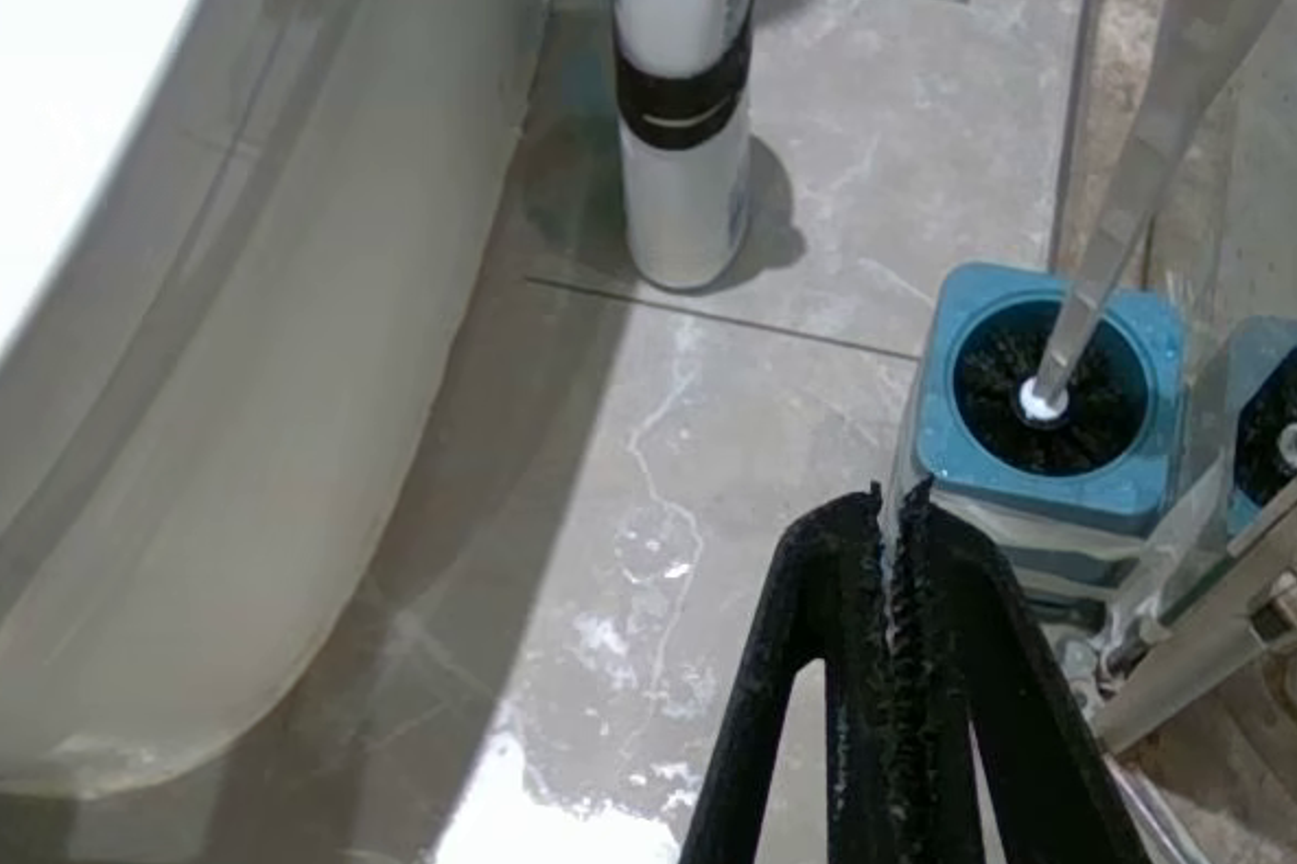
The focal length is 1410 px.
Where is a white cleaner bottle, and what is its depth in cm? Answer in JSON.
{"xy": [681, 64], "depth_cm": 58.6}
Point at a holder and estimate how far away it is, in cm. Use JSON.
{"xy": [1050, 407], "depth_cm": 56.0}
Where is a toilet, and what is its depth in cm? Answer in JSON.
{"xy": [316, 381], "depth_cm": 62.0}
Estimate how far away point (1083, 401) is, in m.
0.56
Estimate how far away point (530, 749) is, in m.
0.69
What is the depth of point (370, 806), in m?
0.68
